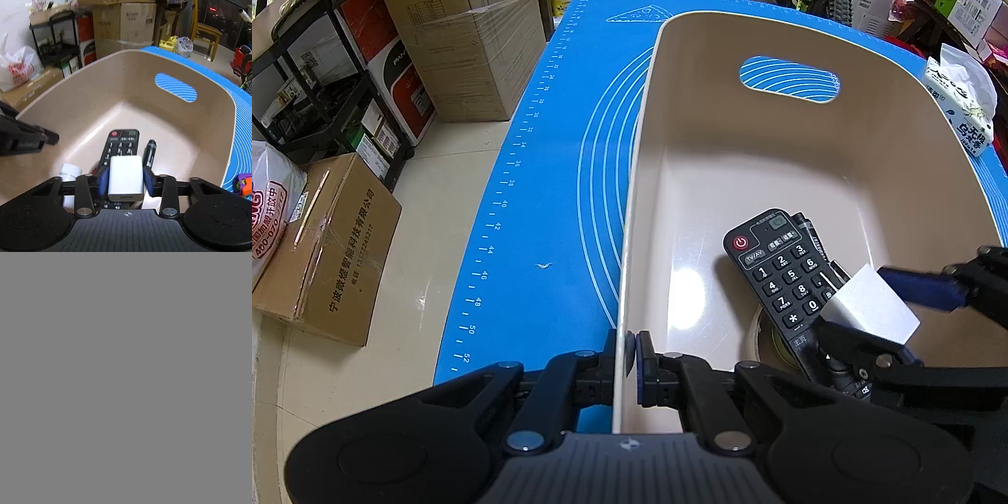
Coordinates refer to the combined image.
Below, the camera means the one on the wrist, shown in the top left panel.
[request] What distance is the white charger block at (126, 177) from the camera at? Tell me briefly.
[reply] The camera is separated from the white charger block at (126, 177) by 0.126m.
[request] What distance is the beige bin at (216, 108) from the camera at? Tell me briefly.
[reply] The camera is separated from the beige bin at (216, 108) by 0.195m.
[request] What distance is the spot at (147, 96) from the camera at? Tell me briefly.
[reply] The camera is separated from the spot at (147, 96) by 0.283m.
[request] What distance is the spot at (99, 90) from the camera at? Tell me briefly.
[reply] The camera is separated from the spot at (99, 90) by 0.238m.
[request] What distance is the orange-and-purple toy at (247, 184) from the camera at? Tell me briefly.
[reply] The camera is separated from the orange-and-purple toy at (247, 184) by 0.177m.
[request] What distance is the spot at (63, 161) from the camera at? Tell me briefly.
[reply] The camera is separated from the spot at (63, 161) by 0.223m.
